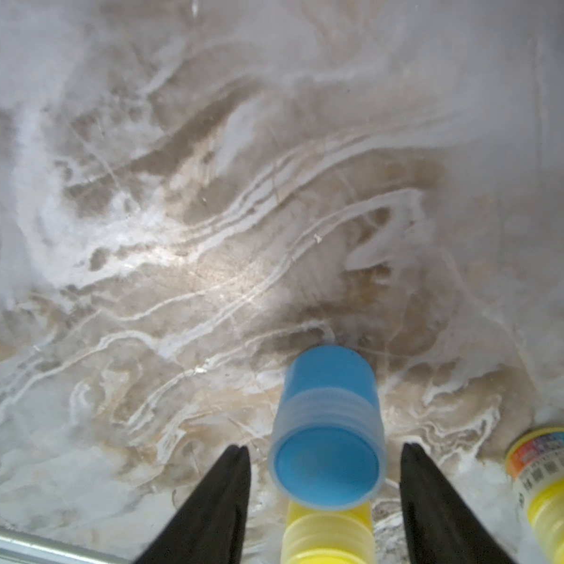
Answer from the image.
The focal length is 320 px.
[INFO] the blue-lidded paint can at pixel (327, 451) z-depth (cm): 8.6
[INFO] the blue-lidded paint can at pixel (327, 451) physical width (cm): 3.1
